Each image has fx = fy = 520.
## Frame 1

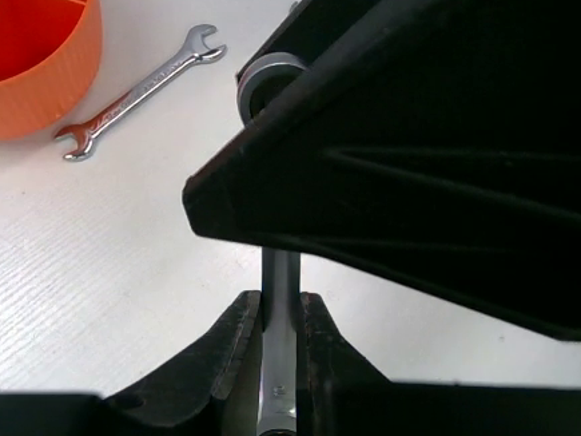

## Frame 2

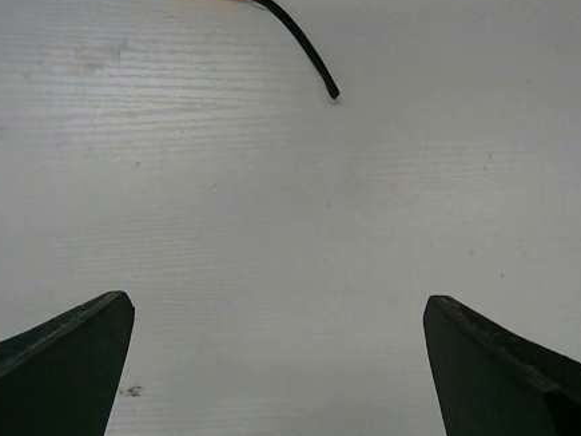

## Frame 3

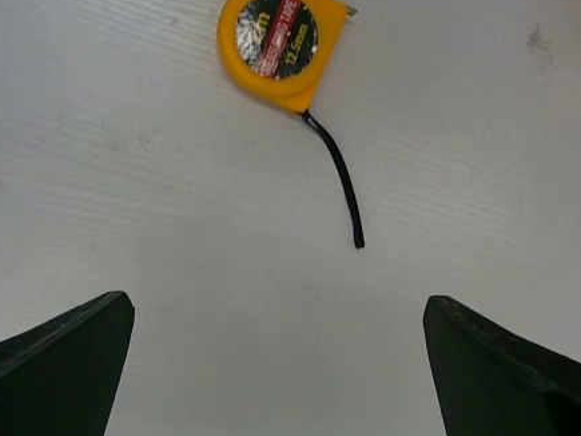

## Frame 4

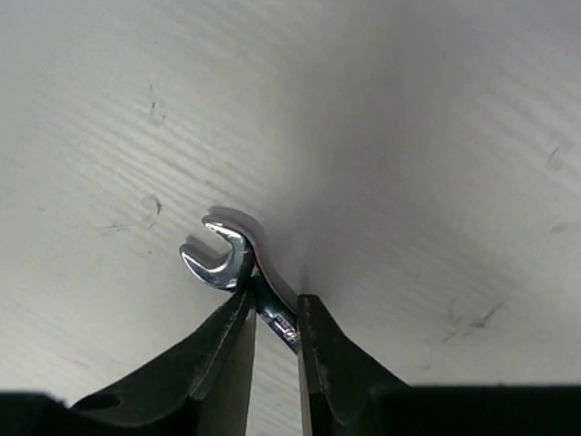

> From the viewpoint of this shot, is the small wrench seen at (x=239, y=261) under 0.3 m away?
yes
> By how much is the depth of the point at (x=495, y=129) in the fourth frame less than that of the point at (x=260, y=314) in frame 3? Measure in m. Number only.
0.173
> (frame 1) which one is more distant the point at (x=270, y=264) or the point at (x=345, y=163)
point at (x=270, y=264)
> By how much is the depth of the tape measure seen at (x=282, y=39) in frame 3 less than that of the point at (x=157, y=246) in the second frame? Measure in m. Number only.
0.046
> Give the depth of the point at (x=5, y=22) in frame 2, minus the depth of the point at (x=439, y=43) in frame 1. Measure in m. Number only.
0.225
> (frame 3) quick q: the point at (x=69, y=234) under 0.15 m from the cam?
no
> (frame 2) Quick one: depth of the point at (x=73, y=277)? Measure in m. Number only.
0.293
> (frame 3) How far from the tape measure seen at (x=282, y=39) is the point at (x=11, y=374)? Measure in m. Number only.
0.203
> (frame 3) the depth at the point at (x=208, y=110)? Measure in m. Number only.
0.272
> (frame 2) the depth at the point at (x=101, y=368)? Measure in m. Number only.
0.128
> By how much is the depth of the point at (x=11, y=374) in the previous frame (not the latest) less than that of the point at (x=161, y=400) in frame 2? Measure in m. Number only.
0.208
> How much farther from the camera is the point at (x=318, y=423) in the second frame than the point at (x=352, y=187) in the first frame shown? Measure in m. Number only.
0.217
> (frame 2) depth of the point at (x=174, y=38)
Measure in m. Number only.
0.303
